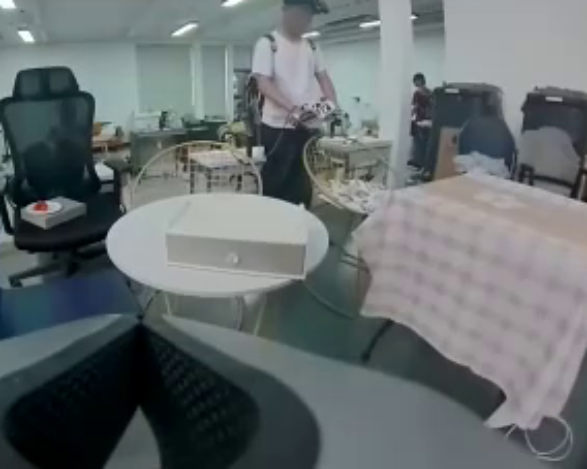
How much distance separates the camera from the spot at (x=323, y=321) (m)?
1.500 metres.
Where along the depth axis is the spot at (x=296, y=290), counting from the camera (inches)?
66.7 inches.
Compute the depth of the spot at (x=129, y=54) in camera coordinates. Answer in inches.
171.6 inches.
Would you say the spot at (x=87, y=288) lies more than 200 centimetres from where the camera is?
Nope.
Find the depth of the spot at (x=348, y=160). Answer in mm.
2933 millimetres.
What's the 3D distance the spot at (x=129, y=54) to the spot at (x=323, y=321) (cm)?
537.8 centimetres.
